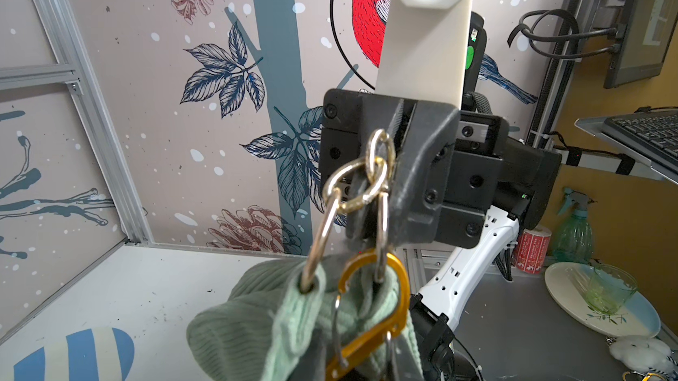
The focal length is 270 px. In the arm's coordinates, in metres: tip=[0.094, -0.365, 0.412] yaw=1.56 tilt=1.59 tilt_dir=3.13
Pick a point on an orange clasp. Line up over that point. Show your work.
Orange clasp: pixel (400, 300)
Going straight down, the gripper lands at: (359, 342)
Gap right in the picture ≈ 0.011 m
Gap up in the picture ≈ -0.006 m, after correcting for the viewing angle (in raw pixels, the point is above the landing spot)
Picture right, in the arm's axes = (cos(yaw), sin(yaw)) = (cos(1.56), sin(1.56)) = (0.011, 1.000)
Picture up, in the arm's axes = (-sin(yaw), cos(yaw)) = (-1.000, 0.011)
Move = gap right × picture right + gap up × picture up = 0.011 × (0.011, 1.000) + (-0.006) × (-1.000, 0.011) = (0.006, 0.011) m
Target = tip + move = (0.094, -0.365) + (0.006, 0.011) = (0.100, -0.354) m
Length of the move = √(0.006² + 0.011²) = 0.013 m
Already lined up (within 0.02 m)? 0.013 < 0.02, so yes
